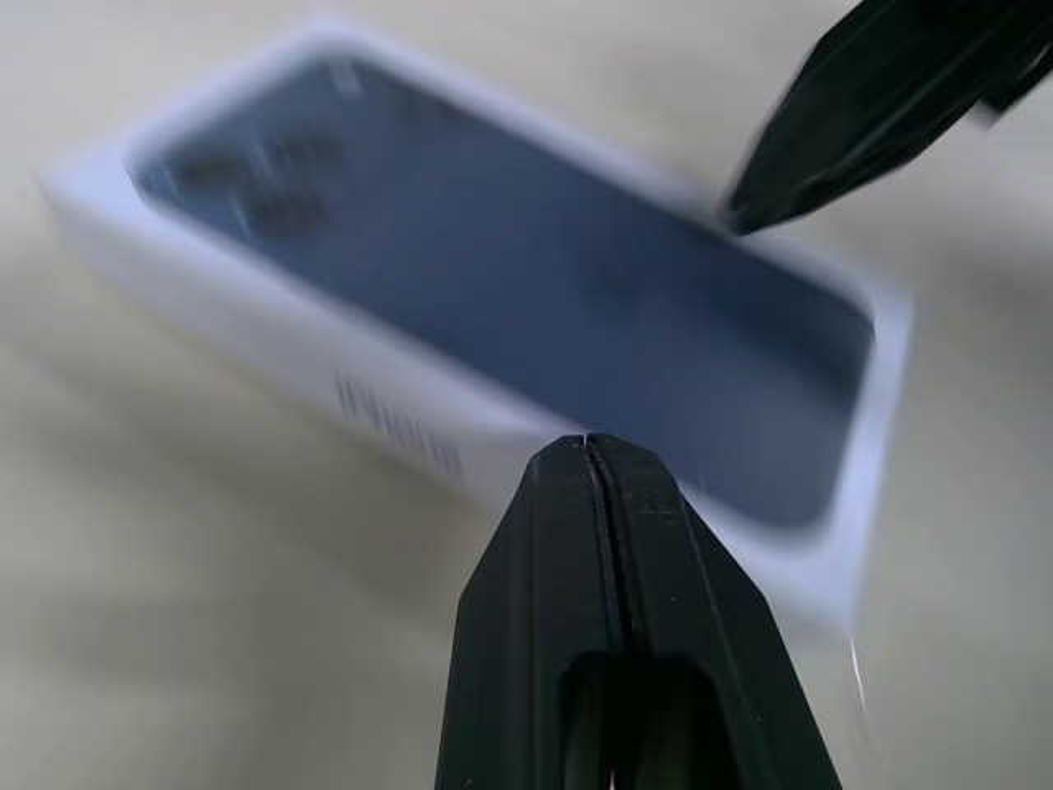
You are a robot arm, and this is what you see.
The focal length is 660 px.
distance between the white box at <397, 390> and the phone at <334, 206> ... 0.041 m.
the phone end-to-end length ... 0.141 m.
